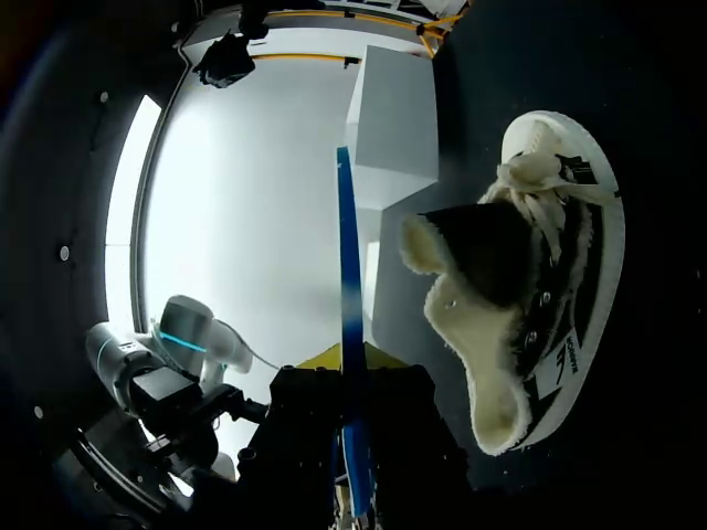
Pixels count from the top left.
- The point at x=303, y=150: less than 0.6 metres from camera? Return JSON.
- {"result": false}
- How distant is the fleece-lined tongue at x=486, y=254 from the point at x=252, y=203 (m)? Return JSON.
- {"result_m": 1.60}
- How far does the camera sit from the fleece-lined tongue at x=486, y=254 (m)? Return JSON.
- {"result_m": 0.09}
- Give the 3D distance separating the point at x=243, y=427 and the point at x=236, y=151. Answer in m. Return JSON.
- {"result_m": 2.11}
